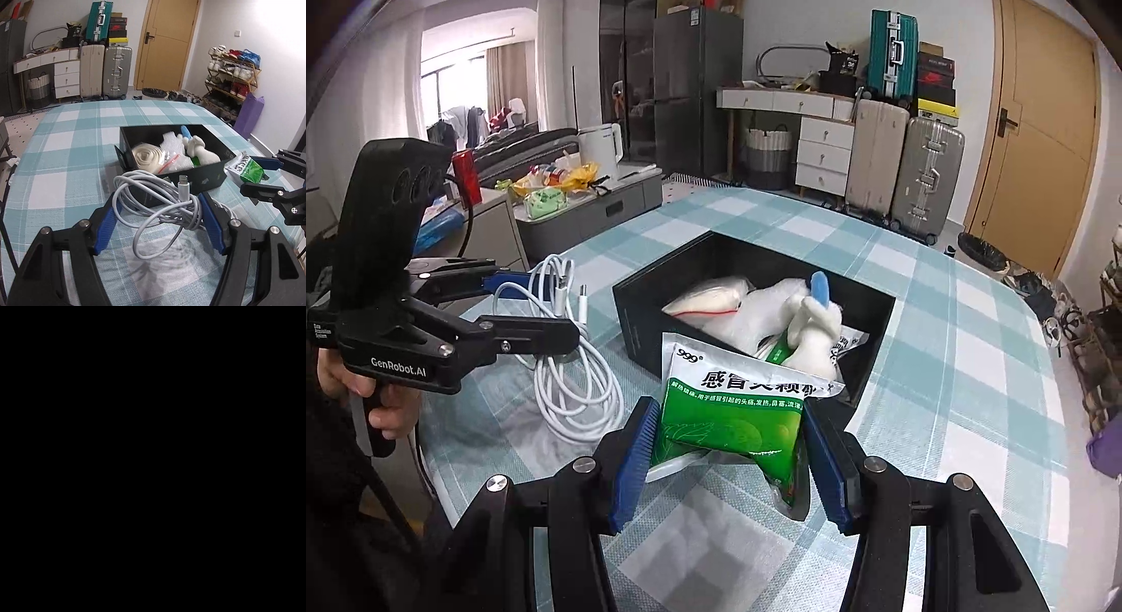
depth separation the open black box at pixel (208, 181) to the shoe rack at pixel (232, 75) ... 102.2 cm.
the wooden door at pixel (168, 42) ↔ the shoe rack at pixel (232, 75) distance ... 136.7 cm.
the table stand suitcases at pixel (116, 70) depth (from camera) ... 157.8 cm.
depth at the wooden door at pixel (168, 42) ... 191.9 cm.
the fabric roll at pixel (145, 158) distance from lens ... 23.6 cm.
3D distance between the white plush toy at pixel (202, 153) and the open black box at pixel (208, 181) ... 5.2 cm.
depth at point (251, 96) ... 111.1 cm.
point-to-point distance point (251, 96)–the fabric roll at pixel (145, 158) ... 143.3 cm.
